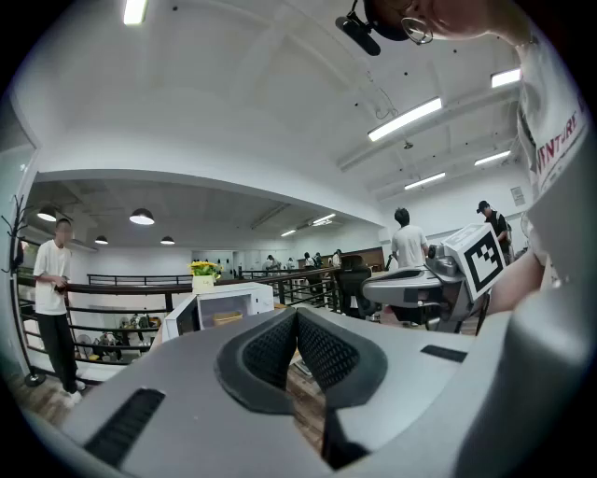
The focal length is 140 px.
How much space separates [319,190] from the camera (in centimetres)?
259.3

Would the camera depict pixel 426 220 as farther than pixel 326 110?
Yes

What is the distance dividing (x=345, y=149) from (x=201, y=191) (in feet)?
11.883

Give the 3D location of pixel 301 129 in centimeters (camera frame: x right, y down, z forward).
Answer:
(6.2, -206.5, 227.3)

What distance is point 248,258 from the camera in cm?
544.1

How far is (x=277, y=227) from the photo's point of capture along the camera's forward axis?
589.4 cm

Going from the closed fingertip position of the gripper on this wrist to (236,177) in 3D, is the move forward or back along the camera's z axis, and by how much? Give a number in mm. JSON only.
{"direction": "forward", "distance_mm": 1473}

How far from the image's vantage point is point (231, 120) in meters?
1.650

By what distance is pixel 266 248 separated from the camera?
19.088 ft

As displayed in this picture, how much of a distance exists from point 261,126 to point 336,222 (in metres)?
4.673

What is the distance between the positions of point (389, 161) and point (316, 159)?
2073 millimetres

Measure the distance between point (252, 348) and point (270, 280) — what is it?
5.547ft

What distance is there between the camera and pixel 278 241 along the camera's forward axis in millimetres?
5824

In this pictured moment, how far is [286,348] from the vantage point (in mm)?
87

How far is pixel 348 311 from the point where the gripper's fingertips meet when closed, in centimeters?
193.1

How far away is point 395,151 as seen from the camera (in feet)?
8.913

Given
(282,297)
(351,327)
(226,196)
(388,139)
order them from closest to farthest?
1. (351,327)
2. (282,297)
3. (388,139)
4. (226,196)

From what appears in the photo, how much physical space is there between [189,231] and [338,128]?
532.8 cm

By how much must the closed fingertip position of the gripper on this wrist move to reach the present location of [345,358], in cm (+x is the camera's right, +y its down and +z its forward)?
(1.5, 0.6, -5.4)

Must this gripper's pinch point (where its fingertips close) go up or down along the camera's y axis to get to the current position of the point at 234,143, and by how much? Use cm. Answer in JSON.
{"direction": "up", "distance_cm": 138.2}

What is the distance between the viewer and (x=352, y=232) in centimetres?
557.5

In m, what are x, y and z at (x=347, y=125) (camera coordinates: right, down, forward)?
(0.945, -2.181, 2.210)

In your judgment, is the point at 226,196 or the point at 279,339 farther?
the point at 226,196

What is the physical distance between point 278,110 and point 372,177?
3.288 meters

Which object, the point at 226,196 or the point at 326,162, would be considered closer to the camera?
the point at 326,162

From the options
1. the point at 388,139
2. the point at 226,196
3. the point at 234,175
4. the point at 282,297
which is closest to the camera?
the point at 234,175

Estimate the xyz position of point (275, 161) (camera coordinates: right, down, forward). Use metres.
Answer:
(-0.362, -1.228, 2.054)
